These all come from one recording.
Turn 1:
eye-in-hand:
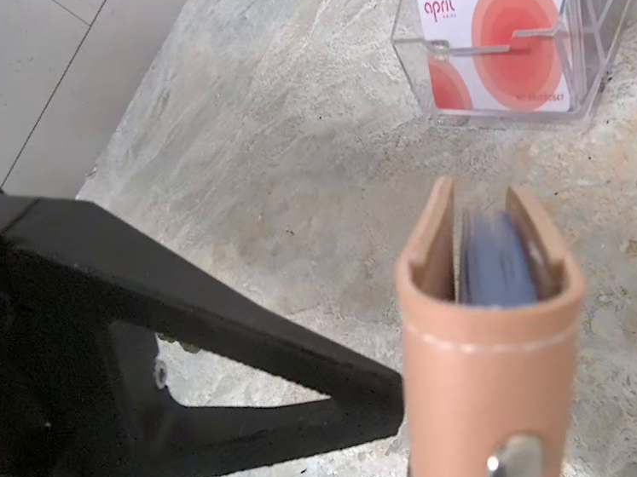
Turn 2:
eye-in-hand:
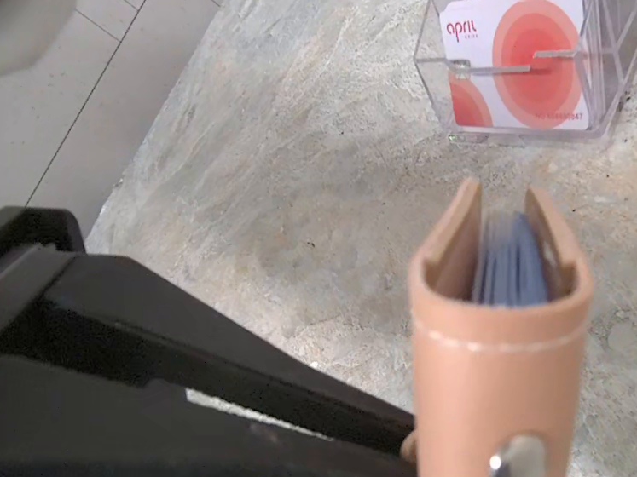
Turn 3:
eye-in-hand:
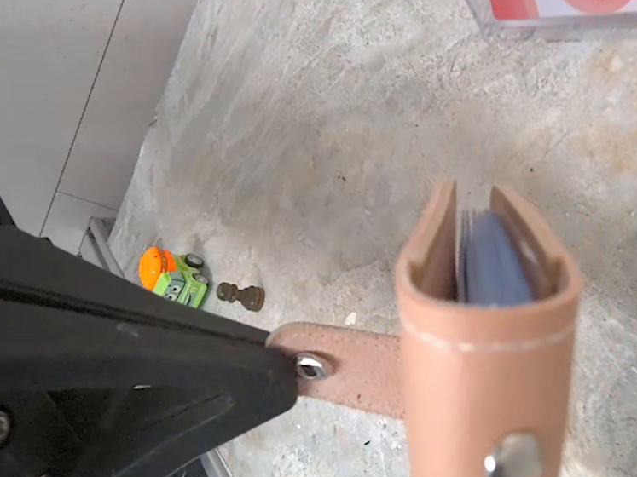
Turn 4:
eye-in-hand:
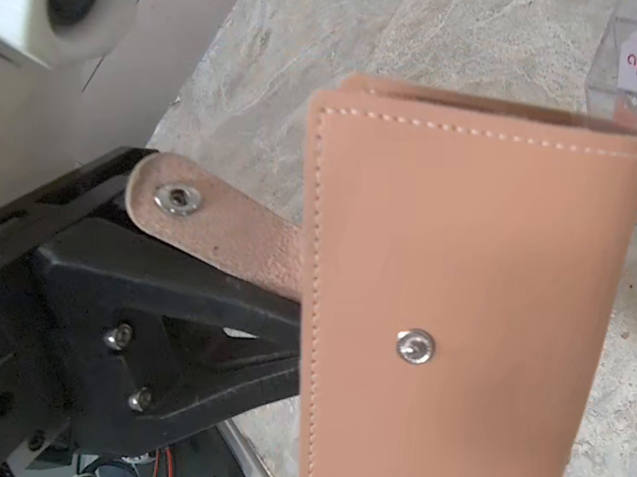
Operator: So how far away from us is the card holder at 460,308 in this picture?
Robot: 0.129 m
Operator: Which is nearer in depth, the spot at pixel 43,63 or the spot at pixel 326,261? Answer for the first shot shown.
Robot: the spot at pixel 326,261
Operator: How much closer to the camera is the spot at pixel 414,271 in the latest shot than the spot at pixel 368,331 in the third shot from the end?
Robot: 0.202 m
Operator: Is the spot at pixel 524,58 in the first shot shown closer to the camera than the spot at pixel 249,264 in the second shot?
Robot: yes
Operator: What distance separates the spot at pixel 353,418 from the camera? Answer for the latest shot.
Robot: 0.142 m
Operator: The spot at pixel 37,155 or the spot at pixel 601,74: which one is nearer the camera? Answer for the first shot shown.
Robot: the spot at pixel 601,74
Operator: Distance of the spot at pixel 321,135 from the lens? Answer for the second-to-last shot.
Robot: 0.391 m
